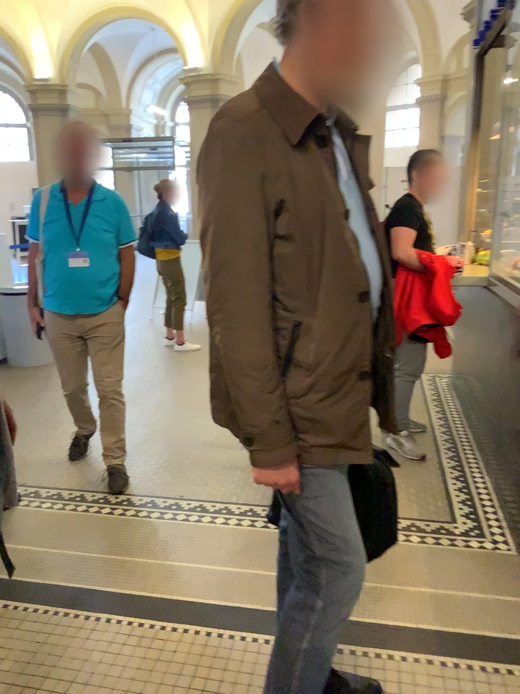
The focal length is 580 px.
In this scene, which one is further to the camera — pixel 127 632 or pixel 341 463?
pixel 127 632

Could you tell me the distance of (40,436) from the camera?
3.64 m

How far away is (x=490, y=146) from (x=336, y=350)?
250 centimetres

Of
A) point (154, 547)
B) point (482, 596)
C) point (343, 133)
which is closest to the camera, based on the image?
point (343, 133)

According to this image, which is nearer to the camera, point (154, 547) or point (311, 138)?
point (311, 138)

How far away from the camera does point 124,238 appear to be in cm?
291

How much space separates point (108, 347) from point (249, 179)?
1988mm

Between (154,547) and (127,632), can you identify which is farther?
(154,547)

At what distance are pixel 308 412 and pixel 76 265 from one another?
1904 mm

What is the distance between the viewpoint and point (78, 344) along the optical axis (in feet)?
9.73

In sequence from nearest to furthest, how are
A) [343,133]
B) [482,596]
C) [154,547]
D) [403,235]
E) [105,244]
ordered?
1. [343,133]
2. [482,596]
3. [154,547]
4. [105,244]
5. [403,235]

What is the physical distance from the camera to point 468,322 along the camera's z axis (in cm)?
350

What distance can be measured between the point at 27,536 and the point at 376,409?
1889 millimetres

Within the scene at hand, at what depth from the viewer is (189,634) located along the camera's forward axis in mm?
1951

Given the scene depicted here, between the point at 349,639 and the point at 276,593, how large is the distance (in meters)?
0.43

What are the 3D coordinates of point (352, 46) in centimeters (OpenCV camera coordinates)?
(18, -59, 114)

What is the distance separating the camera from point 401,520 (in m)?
2.62

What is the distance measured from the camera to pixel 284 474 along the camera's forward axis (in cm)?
124

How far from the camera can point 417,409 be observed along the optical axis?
395 cm

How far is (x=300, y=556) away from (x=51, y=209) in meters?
2.17

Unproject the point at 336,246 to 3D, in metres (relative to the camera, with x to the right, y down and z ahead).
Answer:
(0.16, -0.20, 1.20)

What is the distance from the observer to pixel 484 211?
3.18m

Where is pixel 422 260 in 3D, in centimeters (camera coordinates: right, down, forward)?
(89, -47, 319)
